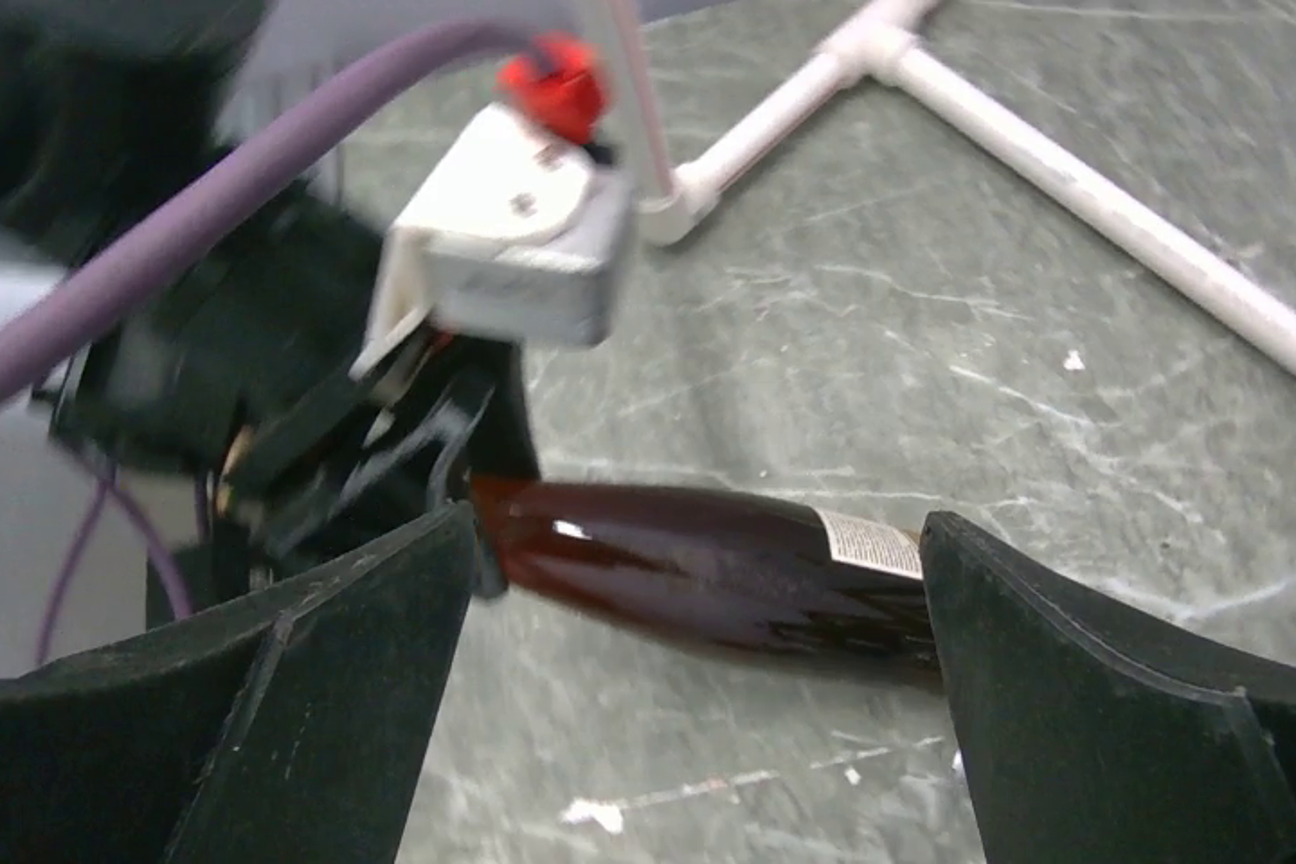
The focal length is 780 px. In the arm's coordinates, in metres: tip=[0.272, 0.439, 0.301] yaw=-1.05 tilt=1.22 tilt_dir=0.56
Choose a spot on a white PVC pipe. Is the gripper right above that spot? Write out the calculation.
White PVC pipe: pixel (1248, 310)
Spot straight below the gripper: (757, 621)
Gap right in the image: about 0.263 m
Gap up in the image: about 0.173 m
Image right, in the arm's axes = (cos(yaw), sin(yaw)) = (cos(-1.05), sin(-1.05)) = (0.498, -0.867)
Image up, in the arm's axes = (-sin(yaw), cos(yaw)) = (0.867, 0.498)
Move = gap right * image right + gap up * image up = 0.263 * (0.498, -0.867) + 0.173 * (0.867, 0.498) = (0.281, -0.142) m
Goal = tip + move = (0.272, 0.439) + (0.281, -0.142) = (0.553, 0.297) m
Distance to move = sqrt(0.281^2 + (-0.142)^2) = 0.315 m
Lined up (within 0.02 m)? 0.315 >= 0.02, so no
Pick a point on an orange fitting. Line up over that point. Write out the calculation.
Orange fitting: pixel (560, 98)
Spot straight below the gripper: (757, 621)
Gap right in the image: about -0.032 m
Gap up in the image: about 0.100 m
Image right, in the arm's axes = (cos(yaw), sin(yaw)) = (cos(-1.05), sin(-1.05)) = (0.498, -0.867)
Image up, in the arm's axes = (-sin(yaw), cos(yaw)) = (0.867, 0.498)
Move = gap right * image right + gap up * image up = -0.032 * (0.498, -0.867) + 0.100 * (0.867, 0.498) = (0.071, 0.078) m
Goal = tip + move = (0.272, 0.439) + (0.071, 0.078) = (0.343, 0.517) m
Distance to move = sqrt(0.071^2 + 0.078^2) = 0.105 m
Lined up to begin with (within 0.02 m)? 0.105 >= 0.02, so no
